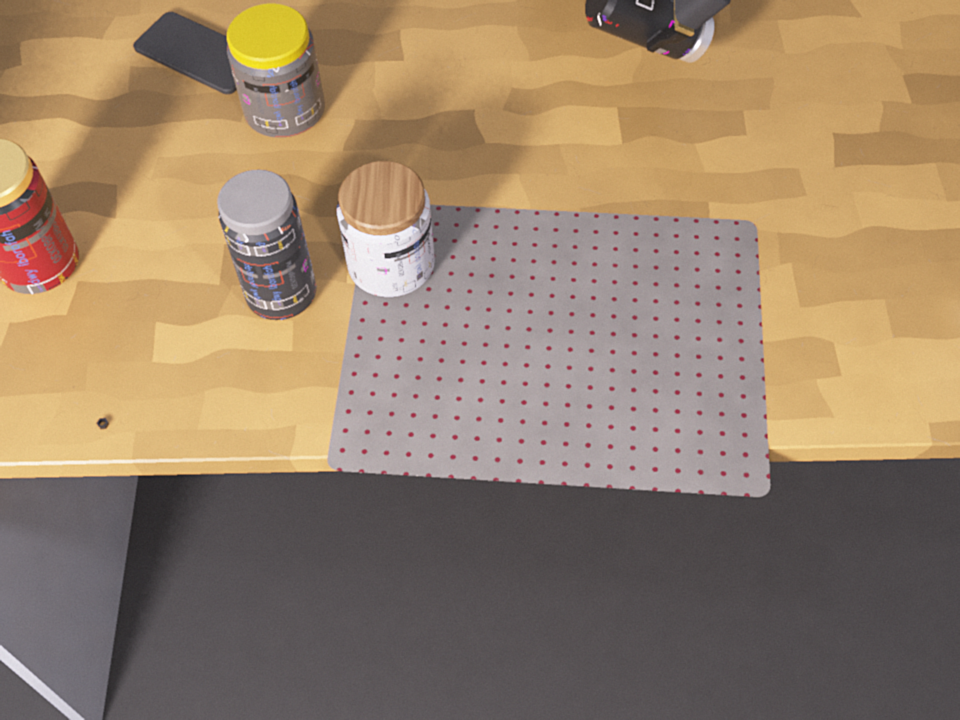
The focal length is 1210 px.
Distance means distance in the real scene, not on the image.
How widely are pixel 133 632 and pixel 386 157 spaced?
1.052 m

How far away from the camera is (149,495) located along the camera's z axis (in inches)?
82.38

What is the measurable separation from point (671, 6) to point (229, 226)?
51.7 centimetres

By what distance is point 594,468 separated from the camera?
109.2 centimetres

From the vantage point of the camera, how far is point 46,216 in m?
1.138

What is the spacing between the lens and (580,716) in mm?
1880

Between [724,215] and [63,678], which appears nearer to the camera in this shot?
[724,215]

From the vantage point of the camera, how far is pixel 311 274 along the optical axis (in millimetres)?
1165

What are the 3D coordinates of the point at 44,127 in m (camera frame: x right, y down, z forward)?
(-0.475, -0.254, 1.320)

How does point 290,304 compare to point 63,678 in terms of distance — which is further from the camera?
point 63,678

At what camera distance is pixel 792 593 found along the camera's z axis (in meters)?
1.977

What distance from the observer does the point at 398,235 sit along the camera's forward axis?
1114mm

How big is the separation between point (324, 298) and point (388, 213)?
0.441ft

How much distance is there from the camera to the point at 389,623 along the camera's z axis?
6.445 feet

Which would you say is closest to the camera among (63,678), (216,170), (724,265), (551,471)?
(551,471)

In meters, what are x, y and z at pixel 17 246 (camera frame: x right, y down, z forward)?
(-0.434, -0.106, 1.134)

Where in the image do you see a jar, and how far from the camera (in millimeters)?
[275, 70], 1219 millimeters

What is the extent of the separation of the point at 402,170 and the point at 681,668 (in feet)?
3.610
